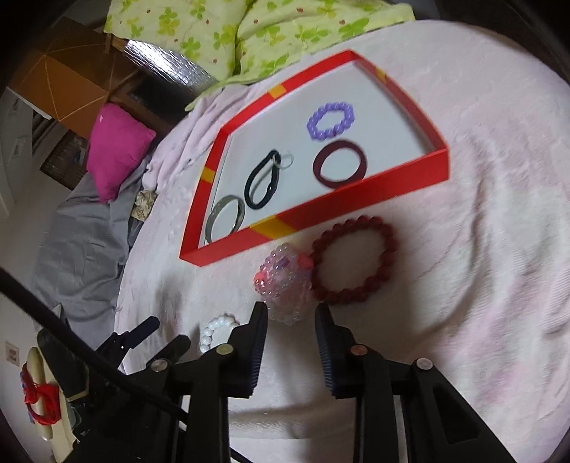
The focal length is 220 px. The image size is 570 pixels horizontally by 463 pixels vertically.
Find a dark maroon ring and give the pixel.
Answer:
(340,164)

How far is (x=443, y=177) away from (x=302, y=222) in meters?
0.109

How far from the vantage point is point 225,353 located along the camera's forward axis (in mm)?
76

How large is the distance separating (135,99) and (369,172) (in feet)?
3.487

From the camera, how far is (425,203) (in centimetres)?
12.1

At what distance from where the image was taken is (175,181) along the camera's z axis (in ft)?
1.812

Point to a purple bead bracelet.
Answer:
(331, 120)

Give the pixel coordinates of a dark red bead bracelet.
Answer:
(352, 259)

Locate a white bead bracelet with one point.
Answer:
(217,329)

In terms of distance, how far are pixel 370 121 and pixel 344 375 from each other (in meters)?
0.202

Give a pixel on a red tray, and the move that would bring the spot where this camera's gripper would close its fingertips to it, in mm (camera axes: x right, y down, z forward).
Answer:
[356, 198], offset (43, -71, 7)

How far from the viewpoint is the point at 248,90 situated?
45.6 cm

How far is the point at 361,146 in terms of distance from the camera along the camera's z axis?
164 millimetres

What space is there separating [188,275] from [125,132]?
2.496 feet

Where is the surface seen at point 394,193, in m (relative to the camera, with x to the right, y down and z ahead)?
(0.070, -0.038, 0.130)

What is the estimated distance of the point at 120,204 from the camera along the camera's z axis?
606mm

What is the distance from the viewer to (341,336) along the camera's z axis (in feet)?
0.286

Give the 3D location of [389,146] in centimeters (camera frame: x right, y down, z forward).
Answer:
(8.1, -8.4, 14.8)

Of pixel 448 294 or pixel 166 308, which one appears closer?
pixel 448 294

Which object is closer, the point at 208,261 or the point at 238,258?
the point at 238,258

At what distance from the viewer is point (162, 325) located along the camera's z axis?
10.48 inches

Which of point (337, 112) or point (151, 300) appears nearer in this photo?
point (337, 112)
